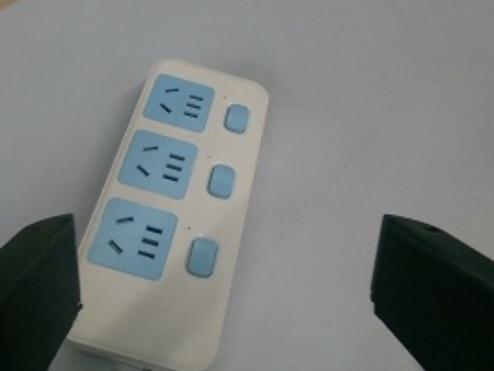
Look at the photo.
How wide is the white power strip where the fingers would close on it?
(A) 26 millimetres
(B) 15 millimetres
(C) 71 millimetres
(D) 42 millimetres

(C)

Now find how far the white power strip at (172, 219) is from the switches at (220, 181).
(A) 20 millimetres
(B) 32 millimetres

(B)

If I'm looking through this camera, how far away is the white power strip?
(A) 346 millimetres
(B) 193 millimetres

(B)

